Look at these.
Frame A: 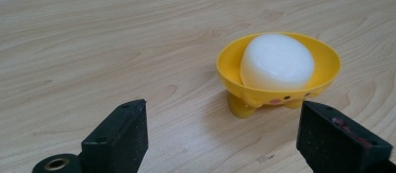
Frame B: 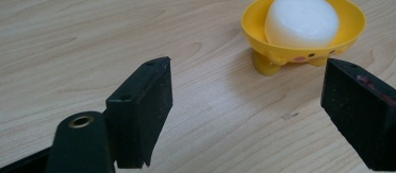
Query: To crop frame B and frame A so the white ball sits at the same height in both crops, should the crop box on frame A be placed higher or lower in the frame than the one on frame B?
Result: lower
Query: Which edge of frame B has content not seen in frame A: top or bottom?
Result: bottom
